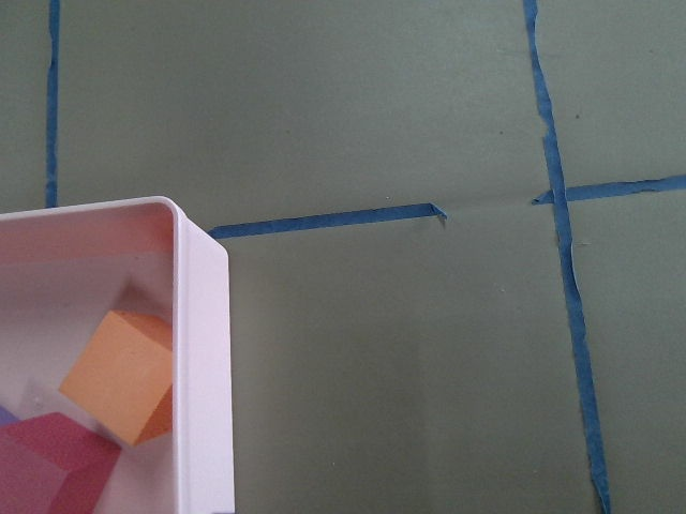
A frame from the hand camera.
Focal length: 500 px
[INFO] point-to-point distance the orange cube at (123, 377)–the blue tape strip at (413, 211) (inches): 8.9
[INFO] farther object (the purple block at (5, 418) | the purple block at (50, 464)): purple block at (5, 418)
